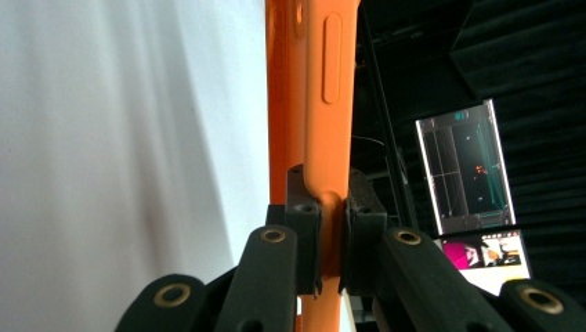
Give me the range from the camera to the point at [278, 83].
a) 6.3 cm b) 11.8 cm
b) 11.8 cm

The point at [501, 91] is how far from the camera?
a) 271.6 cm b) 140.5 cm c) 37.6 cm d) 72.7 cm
b) 140.5 cm

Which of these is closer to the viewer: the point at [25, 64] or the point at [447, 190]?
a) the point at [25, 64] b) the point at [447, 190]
a) the point at [25, 64]

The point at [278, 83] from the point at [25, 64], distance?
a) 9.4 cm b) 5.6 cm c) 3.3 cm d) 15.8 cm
a) 9.4 cm

